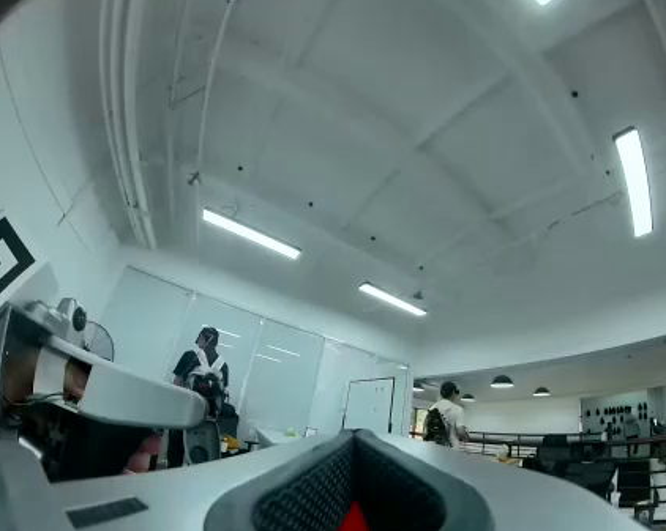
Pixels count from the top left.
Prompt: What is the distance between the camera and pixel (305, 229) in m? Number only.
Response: 3.84

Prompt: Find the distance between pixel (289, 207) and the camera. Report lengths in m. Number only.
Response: 3.66

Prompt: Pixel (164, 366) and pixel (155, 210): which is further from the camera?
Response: pixel (155, 210)

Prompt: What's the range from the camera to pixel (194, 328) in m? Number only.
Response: 3.31

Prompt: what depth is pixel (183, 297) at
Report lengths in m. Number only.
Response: 3.42

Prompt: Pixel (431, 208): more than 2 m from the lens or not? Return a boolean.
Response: true

